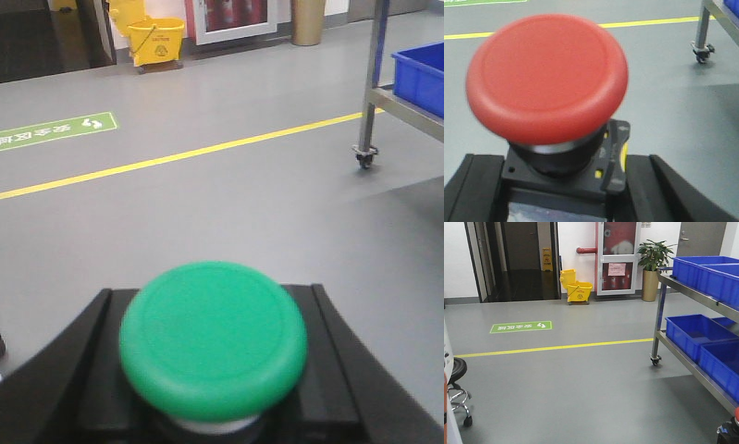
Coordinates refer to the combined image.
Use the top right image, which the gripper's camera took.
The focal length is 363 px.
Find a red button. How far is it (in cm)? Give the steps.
Position in the image: (548, 78)
Opposite edges: (466, 86), (628, 72)
Apparent size = sqrt((628 - 466)^2 + (86 - 72)^2) = 163 px
Real size ≈ 4.0 cm
Depth = focal length * real size / apparent size = 363 * 4.0 / 163 = 8.9 cm
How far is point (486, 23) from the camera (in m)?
2.531
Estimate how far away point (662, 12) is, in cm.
247.1
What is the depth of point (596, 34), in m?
0.097
